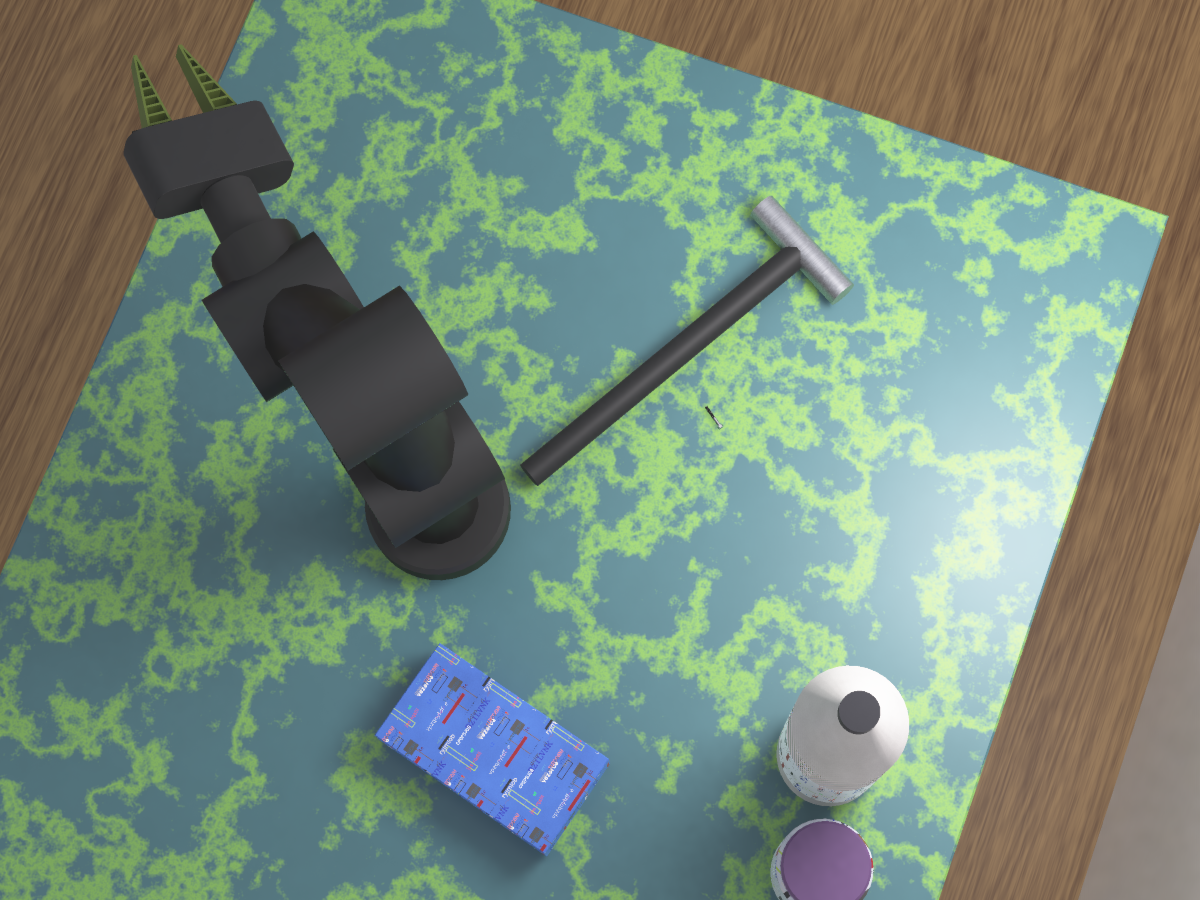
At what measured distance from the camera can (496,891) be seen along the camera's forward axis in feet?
6.246

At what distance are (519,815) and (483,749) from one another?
63 mm

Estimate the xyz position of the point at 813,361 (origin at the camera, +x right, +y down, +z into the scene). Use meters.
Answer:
(0.190, -0.079, 2.005)

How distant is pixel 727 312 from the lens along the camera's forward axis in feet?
6.531

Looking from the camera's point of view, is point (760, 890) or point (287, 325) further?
point (760, 890)

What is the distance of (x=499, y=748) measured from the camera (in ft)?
6.200

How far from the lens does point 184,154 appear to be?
1798 millimetres

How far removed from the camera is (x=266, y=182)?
1.842 metres

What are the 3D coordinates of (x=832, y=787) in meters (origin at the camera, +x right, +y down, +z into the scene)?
(0.181, 0.262, 1.747)

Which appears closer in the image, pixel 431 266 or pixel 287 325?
pixel 287 325

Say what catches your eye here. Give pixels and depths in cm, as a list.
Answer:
- bottle [842,735]: 164.6 cm
- box [493,749]: 189.0 cm

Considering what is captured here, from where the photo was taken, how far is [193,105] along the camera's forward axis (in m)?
2.990

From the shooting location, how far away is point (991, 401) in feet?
6.535

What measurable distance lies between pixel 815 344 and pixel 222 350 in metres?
0.532

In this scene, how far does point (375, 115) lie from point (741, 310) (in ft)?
1.269

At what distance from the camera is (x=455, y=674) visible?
190.5cm

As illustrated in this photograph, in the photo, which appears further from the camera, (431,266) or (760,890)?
(431,266)

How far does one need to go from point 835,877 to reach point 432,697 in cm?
37.2
